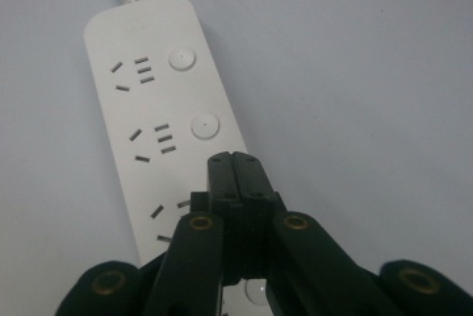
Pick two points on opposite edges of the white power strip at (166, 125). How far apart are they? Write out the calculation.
True span ≈ 6.6 cm
Opposite edges: (109, 140), (230, 109)
Span in the image = sqrt((230 - 109)^2 + (140 - 109)^2) = 125 px
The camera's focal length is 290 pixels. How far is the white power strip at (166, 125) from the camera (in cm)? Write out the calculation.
Distance = focal length * true span / span in the image = 290 * 6.6 / 125 = 15.3 cm
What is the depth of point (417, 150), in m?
0.177
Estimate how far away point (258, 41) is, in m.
0.196
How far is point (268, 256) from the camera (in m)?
0.074
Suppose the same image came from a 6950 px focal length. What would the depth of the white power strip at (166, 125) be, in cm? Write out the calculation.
Distance = focal length * true span / span in the image = 6950 * 6.6 / 125 = 367.0 cm
